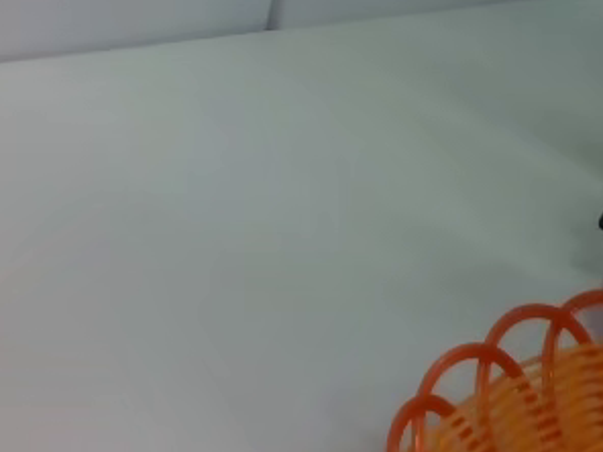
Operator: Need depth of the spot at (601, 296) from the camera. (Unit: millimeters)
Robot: 342 mm
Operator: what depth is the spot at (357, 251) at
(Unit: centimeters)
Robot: 43.7 cm
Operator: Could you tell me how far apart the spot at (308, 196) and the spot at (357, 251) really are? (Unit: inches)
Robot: 1.7 in
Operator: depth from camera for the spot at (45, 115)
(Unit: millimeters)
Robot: 496 mm
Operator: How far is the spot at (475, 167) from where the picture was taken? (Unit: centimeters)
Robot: 52.7 cm
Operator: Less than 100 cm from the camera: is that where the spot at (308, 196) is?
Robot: Yes
